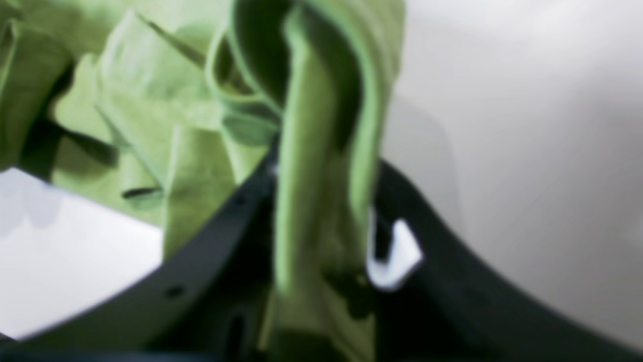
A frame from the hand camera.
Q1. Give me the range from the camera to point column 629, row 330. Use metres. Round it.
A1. 0.13 m

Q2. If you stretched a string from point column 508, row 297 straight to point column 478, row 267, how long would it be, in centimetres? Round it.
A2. 1 cm

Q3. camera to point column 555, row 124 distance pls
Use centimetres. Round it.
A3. 13 cm

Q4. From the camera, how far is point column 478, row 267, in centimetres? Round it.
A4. 7 cm

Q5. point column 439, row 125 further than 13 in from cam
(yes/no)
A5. No

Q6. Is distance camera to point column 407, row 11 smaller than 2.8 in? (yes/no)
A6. No

